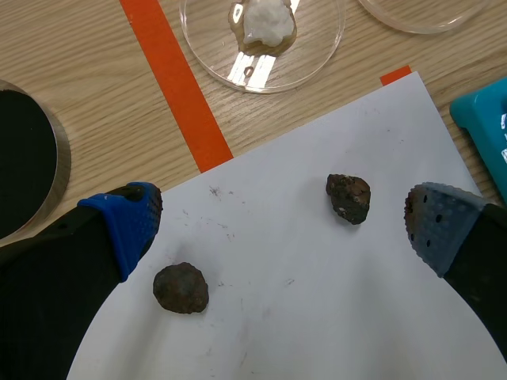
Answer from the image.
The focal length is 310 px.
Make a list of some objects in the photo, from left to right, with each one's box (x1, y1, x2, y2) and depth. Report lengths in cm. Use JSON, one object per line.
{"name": "white paper sheet", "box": [69, 74, 507, 380], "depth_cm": 16.9}
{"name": "orange tape strip", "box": [120, 0, 233, 173], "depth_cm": 17.5}
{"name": "dark brown rock", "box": [153, 263, 209, 314], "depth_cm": 14.8}
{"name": "clear petri dish", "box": [180, 0, 345, 93], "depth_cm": 17.8}
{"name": "white wet lump", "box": [244, 0, 295, 47], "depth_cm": 16.7}
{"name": "dark brown rock", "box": [326, 174, 371, 225], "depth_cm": 15.3}
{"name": "orange tape strip", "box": [380, 65, 412, 86], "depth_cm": 18.1}
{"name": "teal plastic device", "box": [450, 78, 507, 203], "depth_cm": 16.6}

